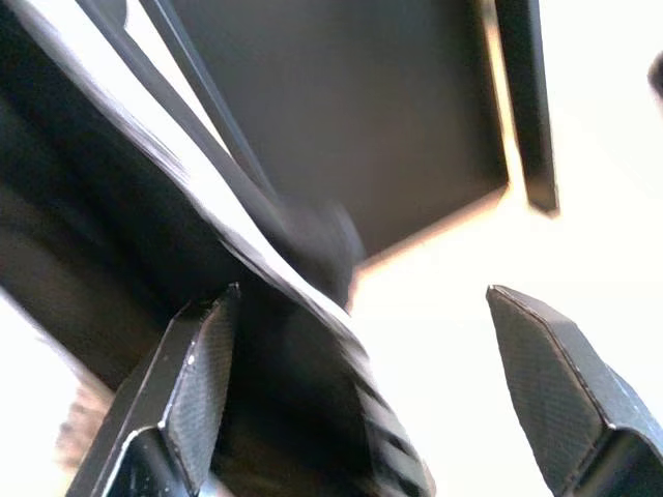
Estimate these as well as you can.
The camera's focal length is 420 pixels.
Query: Quick one: depth of pixel (223, 335), in centimetres? A rough figure will do. Answer in a sentence.
Result: The range from the camera to pixel (223, 335) is 9 cm.
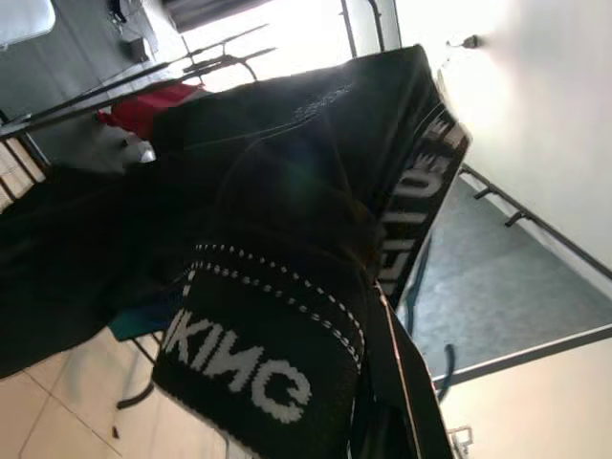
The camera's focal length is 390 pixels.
Query: Quick one: depth of pixel (267, 429), in centimetres? A rough figure will do. Answer in a sentence.
Result: The range from the camera to pixel (267, 429) is 6 cm.
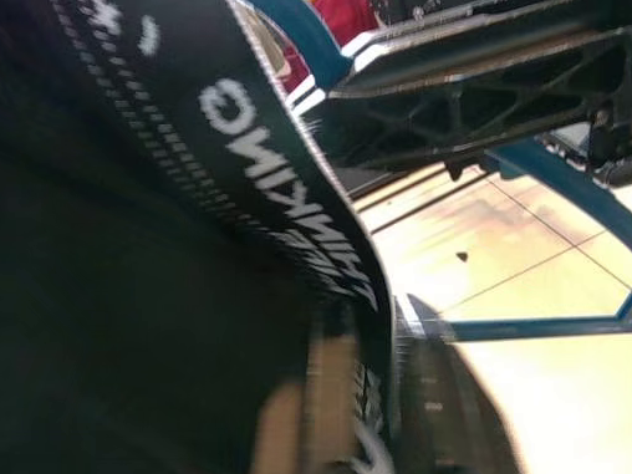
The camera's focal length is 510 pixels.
Query: Quick one: depth of pixel (460, 413), in centimetres? A rough figure will do. Answer in a sentence.
Result: The range from the camera to pixel (460, 413) is 7 cm.
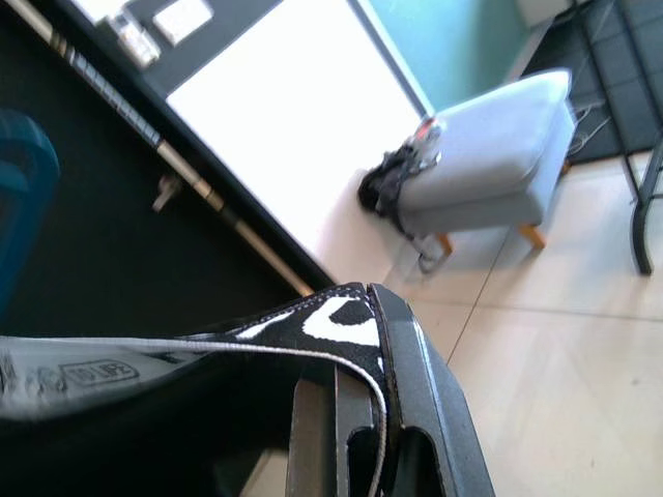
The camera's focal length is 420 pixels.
Query: Quick one: depth of pixel (326, 313), in centimetres? A rough figure will do. Answer in a sentence.
Result: The range from the camera to pixel (326, 313) is 9 cm.
